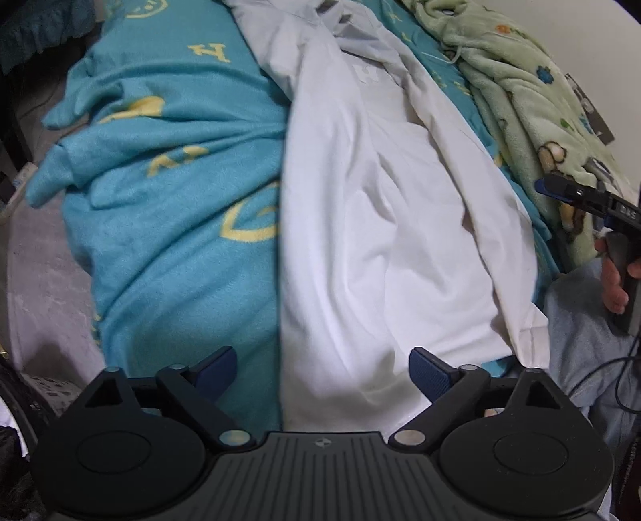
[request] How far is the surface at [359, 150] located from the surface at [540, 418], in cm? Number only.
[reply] 19.0
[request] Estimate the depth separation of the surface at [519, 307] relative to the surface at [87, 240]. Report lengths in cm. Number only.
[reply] 10.0
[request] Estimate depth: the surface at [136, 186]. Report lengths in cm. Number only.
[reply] 17.6
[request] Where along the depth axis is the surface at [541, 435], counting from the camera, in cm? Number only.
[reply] 5.1
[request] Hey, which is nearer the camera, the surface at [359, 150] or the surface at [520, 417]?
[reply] surface at [520, 417]
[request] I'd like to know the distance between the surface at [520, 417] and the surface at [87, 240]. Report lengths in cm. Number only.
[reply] 24.3
